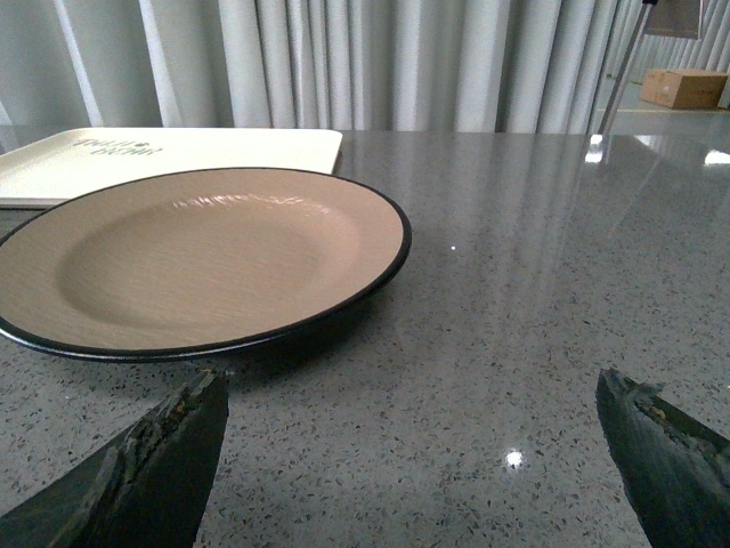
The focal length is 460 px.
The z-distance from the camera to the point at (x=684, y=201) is four hundred forty millimetres.
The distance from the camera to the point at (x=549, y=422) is two hundred millimetres.
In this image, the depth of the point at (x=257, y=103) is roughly six hundred sixty-four millimetres.
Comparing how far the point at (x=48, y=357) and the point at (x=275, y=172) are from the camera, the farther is the point at (x=275, y=172).
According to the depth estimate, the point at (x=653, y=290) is two hundred ninety-eight millimetres from the camera.
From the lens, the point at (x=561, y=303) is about two hundred eighty-four millimetres away.
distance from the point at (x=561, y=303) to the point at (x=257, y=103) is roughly five hundred forty-seven millimetres
